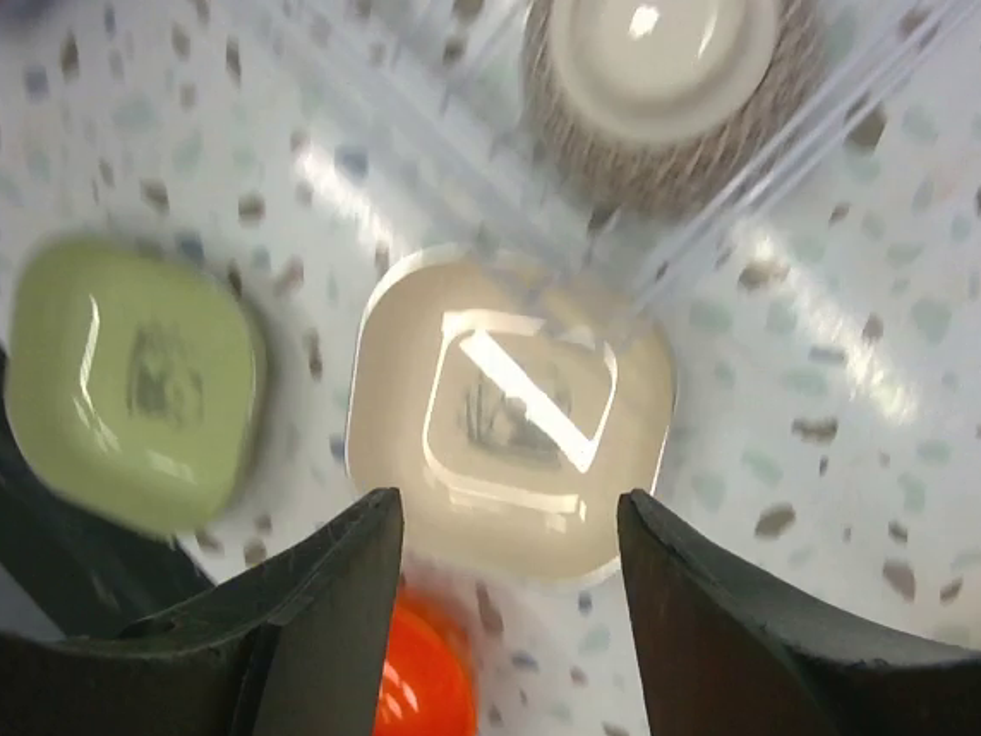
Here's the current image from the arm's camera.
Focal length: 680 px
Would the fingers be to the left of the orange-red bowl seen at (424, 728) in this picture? no
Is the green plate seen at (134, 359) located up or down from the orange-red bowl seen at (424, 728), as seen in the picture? up
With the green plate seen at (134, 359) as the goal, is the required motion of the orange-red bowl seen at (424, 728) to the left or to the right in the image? left
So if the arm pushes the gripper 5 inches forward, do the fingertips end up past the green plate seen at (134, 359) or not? no
